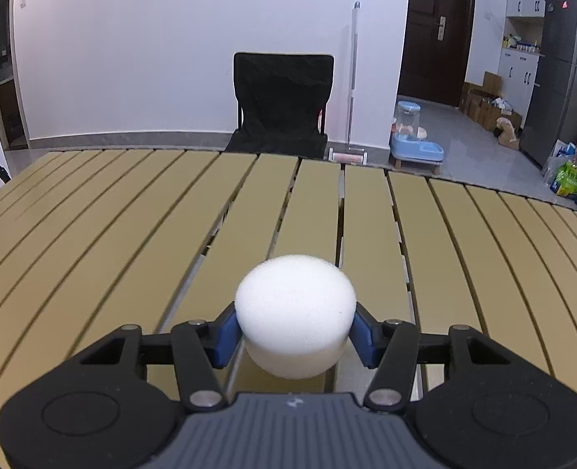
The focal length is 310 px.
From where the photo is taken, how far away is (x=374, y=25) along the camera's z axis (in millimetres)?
1165

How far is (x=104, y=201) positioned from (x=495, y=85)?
4104mm

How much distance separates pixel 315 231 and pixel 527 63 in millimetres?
3558

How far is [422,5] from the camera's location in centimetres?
257.1

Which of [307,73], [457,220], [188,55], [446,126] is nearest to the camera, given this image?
[457,220]

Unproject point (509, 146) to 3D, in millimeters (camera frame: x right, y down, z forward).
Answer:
(2035, -814, 2212)

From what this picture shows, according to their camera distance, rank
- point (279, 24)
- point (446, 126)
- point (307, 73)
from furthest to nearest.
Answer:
1. point (446, 126)
2. point (279, 24)
3. point (307, 73)

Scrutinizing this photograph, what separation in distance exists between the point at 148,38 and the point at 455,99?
3.446 meters

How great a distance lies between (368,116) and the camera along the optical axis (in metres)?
1.445

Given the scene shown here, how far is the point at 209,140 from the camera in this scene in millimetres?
1688

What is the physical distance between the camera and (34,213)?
0.301m

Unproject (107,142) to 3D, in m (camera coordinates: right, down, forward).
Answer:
(-1.254, -0.628, 1.787)

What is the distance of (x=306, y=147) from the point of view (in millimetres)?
1014

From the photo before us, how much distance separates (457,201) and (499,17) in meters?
4.008

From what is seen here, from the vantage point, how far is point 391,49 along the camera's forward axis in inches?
47.93

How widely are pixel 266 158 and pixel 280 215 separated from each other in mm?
138

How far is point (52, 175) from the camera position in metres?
0.389

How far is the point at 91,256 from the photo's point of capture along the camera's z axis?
9.71 inches

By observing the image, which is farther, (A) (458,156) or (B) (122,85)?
(A) (458,156)

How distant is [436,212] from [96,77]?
2104 mm

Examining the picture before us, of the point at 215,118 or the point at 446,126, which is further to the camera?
the point at 446,126

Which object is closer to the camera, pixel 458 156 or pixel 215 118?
pixel 215 118

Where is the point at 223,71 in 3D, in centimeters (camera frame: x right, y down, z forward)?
(-34.9, -85.6, 143.0)
